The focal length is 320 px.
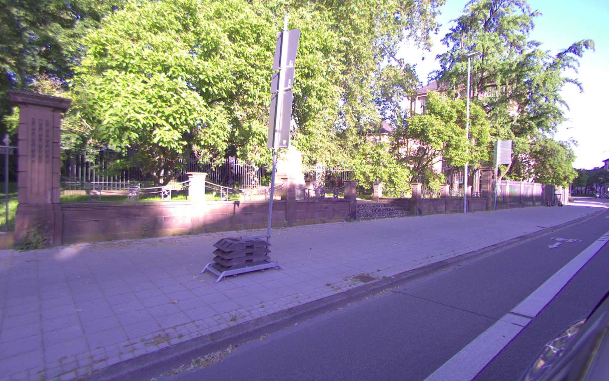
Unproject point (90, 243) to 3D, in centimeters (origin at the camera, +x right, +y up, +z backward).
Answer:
(-423, -101, -621)

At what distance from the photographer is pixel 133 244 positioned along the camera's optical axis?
6276 mm

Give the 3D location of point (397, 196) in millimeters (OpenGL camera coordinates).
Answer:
(4640, -308, -15829)

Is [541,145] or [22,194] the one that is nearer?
[22,194]

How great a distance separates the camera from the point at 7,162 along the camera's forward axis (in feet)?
18.3

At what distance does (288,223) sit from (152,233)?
155 inches

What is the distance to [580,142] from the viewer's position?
3157 cm

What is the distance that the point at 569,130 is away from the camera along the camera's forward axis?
36.5 metres

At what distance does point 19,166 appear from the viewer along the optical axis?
5.58 meters

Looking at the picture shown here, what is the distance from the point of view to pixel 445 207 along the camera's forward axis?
16880 mm

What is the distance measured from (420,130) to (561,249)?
1114 centimetres

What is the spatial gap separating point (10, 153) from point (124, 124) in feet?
7.28

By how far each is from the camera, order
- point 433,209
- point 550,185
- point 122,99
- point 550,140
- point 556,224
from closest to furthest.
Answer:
point 122,99, point 556,224, point 433,209, point 550,140, point 550,185

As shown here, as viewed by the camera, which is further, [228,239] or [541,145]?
[541,145]

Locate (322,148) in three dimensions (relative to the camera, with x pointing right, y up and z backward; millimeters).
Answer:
(1876, 4165, -33103)

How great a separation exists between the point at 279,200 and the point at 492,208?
1720cm

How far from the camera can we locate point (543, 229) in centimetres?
1187

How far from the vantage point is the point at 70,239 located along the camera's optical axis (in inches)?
244

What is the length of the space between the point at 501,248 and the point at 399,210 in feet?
21.6

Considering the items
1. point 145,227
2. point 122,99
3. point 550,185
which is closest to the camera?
point 122,99

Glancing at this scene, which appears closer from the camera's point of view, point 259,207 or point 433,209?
point 259,207

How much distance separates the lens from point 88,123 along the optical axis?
6.07 meters

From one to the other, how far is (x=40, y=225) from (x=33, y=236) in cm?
21
